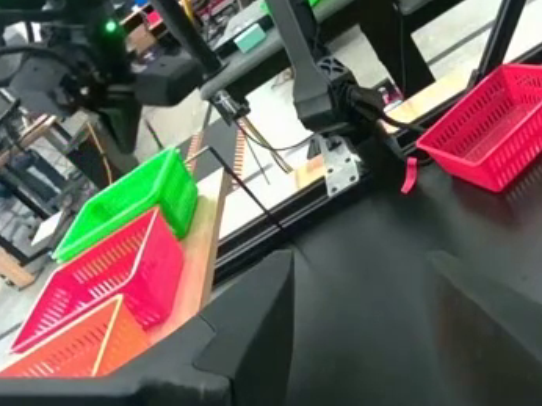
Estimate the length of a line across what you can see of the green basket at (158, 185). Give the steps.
Physical span ≈ 16.3 cm
Edges: (61, 261), (193, 182)
Span in the image = √((193 − 61)² + (261 − 182)²) = 154 px
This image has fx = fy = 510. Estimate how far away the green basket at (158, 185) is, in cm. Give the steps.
Depth = focal length × physical span / span in the image = 510 × 16.3 / 154 = 54.0 cm
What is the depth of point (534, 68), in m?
0.56
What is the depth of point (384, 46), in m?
1.01
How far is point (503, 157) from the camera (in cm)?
51.9
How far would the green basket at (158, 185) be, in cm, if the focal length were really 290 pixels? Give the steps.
Depth = focal length × physical span / span in the image = 290 × 16.3 / 154 = 30.7 cm
